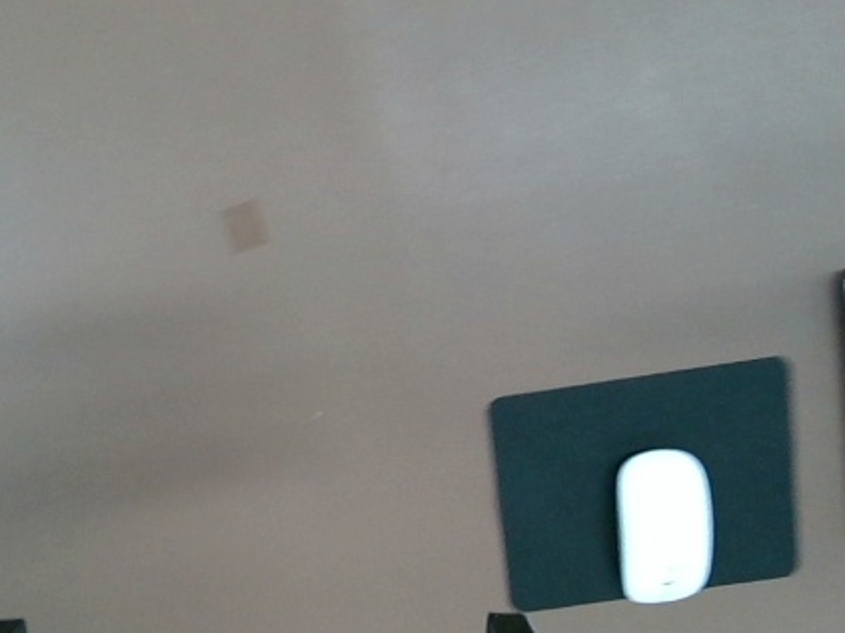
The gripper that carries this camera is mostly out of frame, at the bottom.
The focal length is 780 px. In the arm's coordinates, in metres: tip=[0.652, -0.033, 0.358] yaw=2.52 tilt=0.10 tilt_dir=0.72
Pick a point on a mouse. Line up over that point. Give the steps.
Mouse: pixel (660, 488)
Where the gripper would land: (307, 330)
Gap right in the picture ≈ 0.238 m
Gap up in the picture ≈ -0.110 m
Picture right, in the arm's axes = (cos(yaw), sin(yaw)) = (cos(2.52), sin(2.52)) = (-0.813, 0.582)
Picture up, in the arm's axes = (-sin(yaw), cos(yaw)) = (-0.582, -0.813)
Move = gap right × picture right + gap up × picture up = 0.238 × (-0.813, 0.582) + (-0.110) × (-0.582, -0.813) = (-0.129, 0.228) m
New position = tip + move = (0.652, -0.033) + (-0.129, 0.228) = (0.523, 0.195) m
Length of the move = √((-0.129)² + 0.228²) = 0.262 m
Lined up before the move (within 0.02 m)? 0.262 ≥ 0.02, so no
